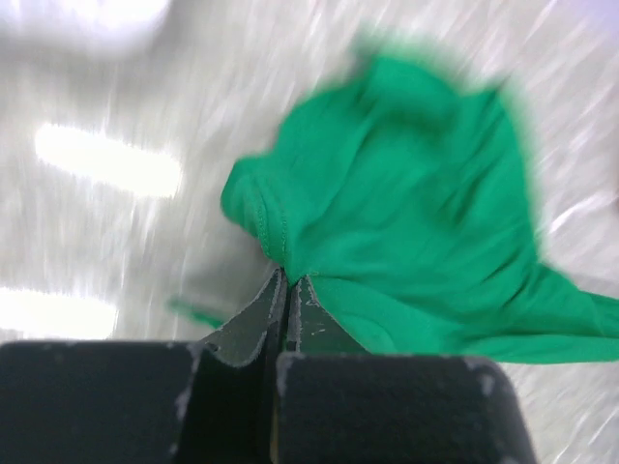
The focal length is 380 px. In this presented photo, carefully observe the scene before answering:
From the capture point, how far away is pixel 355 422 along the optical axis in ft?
0.10

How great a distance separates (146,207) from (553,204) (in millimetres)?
496

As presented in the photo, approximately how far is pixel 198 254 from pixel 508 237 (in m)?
0.36

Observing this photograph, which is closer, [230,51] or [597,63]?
[230,51]

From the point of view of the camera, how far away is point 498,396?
0.03 metres

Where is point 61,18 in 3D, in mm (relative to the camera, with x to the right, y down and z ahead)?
(-186, -162, 282)

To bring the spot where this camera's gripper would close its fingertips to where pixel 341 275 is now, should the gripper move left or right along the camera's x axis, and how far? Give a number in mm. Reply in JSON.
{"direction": "right", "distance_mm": 40}

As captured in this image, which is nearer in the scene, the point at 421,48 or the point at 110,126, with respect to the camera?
the point at 110,126

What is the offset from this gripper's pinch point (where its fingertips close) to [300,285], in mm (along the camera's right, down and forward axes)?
(3, -1, -25)

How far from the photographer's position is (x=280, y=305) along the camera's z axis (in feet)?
0.35

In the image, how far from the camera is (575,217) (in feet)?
1.69

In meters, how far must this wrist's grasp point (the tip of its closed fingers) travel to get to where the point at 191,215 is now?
0.20

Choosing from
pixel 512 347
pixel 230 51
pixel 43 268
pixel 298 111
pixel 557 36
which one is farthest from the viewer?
pixel 557 36

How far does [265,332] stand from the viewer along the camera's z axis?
0.09 metres

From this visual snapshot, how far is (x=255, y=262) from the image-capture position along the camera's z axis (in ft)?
1.15

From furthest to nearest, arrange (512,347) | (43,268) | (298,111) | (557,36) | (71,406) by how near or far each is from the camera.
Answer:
(557,36) → (512,347) → (298,111) → (43,268) → (71,406)

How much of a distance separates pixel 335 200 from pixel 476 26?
0.893 feet

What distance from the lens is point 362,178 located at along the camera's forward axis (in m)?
0.39

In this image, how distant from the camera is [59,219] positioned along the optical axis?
0.948ft

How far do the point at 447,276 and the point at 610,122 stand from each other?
36.3cm

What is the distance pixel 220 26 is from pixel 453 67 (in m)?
0.26

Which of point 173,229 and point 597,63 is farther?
point 597,63

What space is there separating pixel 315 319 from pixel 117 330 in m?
0.27

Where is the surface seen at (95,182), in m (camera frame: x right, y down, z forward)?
(-0.168, -0.041, 0.297)

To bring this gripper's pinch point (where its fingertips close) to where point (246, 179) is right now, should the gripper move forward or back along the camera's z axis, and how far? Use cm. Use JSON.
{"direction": "forward", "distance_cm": 18.3}

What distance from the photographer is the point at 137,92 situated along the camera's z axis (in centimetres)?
30.5

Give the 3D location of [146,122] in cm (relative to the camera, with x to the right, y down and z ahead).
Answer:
(-13.2, -9.2, 30.9)
